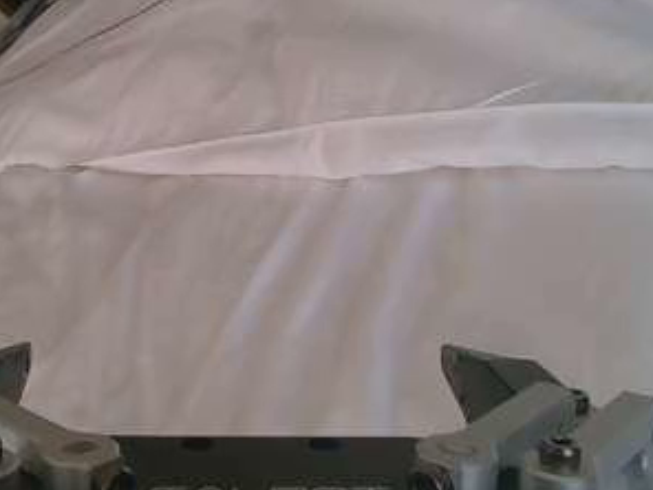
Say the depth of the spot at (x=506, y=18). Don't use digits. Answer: Seventeen inches.
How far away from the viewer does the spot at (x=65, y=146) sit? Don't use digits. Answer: Thirty-five inches.
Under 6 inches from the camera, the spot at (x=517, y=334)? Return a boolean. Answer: False
